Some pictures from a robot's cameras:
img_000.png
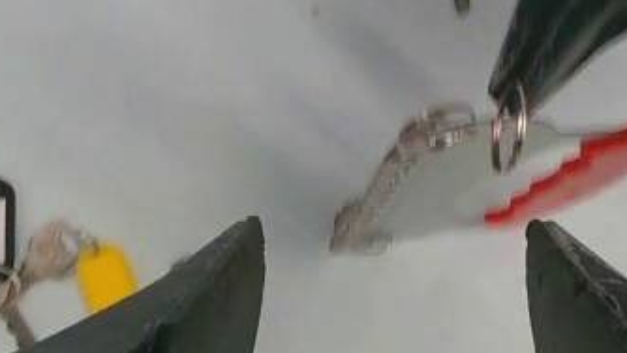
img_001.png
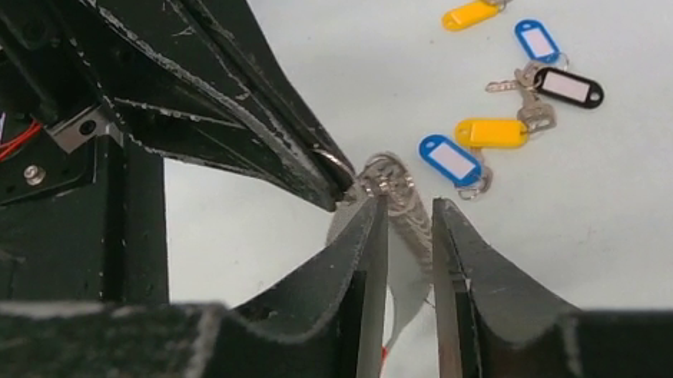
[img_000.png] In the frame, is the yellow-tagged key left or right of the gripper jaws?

Left

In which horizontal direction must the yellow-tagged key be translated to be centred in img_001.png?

Left

